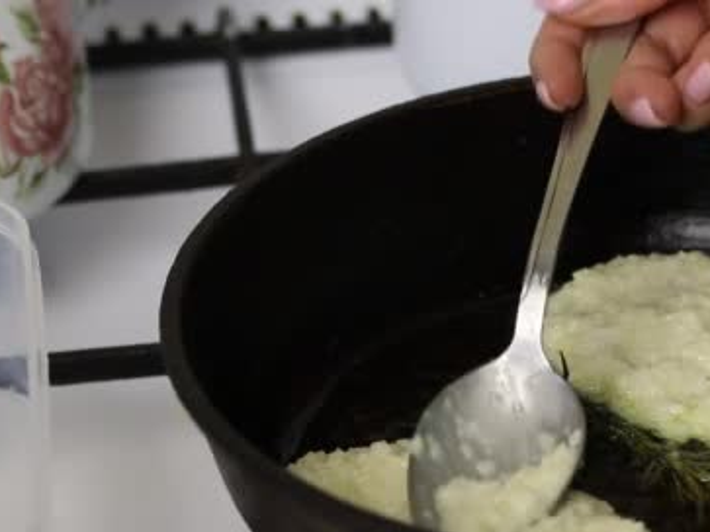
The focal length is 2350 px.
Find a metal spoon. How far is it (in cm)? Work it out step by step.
Pixel: (521, 376)
Edge pixels: (435, 529), (626, 24)
Span in the image = √((626 - 435)² + (529 - 24)²) = 540 px
Actual span ≈ 14.3 cm
Distance = focal length · actual span / span in the image = 2350 · 14.3 / 540 = 62.2 cm
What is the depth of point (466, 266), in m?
0.703
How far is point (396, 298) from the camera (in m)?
0.694
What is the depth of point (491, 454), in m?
0.613
